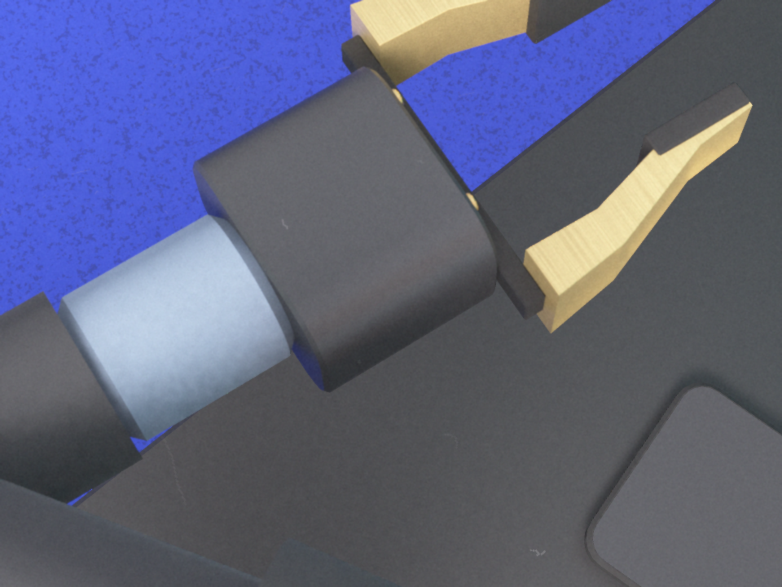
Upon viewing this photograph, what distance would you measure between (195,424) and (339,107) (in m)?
0.20

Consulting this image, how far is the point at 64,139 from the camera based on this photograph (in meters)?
1.40

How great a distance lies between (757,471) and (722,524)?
0.02 metres

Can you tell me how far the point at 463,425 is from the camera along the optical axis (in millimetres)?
588

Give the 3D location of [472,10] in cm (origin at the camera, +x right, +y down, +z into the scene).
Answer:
(2.1, -7.4, 43.4)

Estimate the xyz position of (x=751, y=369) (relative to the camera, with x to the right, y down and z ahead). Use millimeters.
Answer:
(130, 27, 599)

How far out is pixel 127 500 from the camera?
57.4 centimetres

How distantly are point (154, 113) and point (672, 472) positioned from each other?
91.1 cm

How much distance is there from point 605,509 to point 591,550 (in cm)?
1.5

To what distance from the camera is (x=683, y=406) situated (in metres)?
0.58

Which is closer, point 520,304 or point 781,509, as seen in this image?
point 520,304

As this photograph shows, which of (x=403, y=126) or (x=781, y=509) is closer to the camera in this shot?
(x=403, y=126)

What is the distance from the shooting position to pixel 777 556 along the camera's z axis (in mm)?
573

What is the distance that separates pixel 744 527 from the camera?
0.57 meters

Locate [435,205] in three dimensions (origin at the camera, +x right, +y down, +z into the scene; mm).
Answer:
(11, -21, 399)

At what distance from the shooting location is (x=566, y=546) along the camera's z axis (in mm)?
578

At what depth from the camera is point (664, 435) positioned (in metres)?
0.58

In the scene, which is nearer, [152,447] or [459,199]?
[459,199]

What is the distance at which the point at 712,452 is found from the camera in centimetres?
58.1

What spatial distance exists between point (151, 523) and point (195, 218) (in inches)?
32.78

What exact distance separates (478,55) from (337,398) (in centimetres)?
89.3
